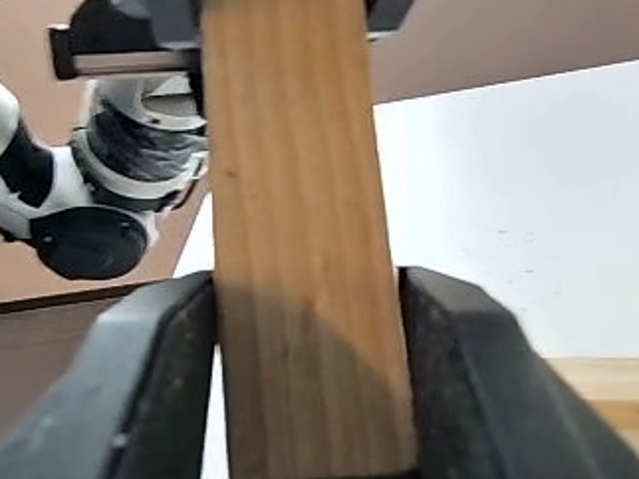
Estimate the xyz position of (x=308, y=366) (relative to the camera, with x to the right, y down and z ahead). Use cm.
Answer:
(-0.2, 2.0, 9.4)

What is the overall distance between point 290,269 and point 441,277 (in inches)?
0.96

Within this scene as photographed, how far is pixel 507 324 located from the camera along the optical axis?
73mm

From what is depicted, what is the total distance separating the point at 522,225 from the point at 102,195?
0.322 metres

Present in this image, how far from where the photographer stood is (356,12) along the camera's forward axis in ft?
0.353

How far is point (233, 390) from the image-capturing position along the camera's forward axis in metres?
0.094

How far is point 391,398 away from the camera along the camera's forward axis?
92mm

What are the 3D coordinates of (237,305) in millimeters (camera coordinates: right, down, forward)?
(-13, 11, 97)

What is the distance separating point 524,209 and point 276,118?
0.441 metres

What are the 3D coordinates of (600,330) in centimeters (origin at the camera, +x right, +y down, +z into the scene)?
(17.3, 5.6, 36.6)

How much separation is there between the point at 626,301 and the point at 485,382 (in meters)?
0.368

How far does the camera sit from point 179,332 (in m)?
0.078

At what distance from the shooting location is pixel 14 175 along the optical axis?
38.7cm

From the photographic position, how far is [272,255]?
99mm

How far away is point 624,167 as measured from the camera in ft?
1.752

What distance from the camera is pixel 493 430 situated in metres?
0.060

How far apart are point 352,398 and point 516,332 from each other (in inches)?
1.19

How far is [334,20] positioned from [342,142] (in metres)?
0.023
